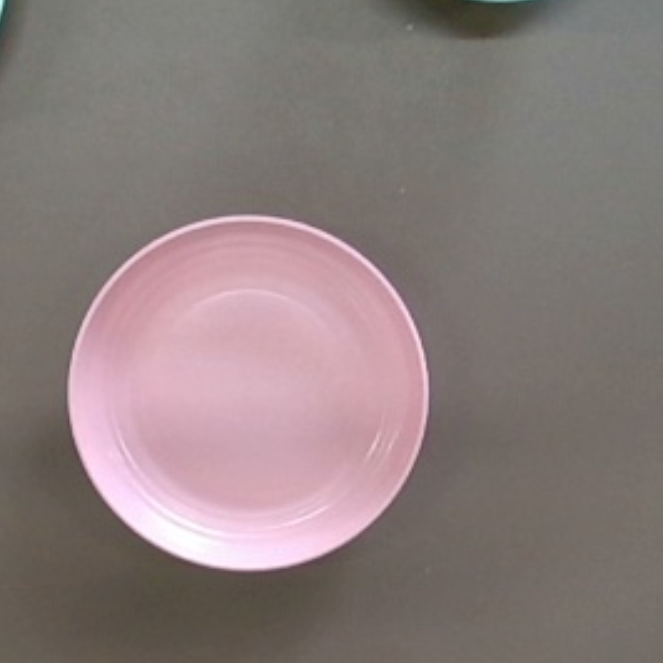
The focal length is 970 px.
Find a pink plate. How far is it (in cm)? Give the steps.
Pixel: (248, 387)
Opposite edges: (68, 395), (427, 395)
Span in pixels = 427 - 68 = 359 px
Actual span: about 19.7 cm
Depth = focal length * actual span / span in pixels = 970 * 19.7 / 359 = 53.2 cm
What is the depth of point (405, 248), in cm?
53.5
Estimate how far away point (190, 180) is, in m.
0.53
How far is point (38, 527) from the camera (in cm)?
58.0
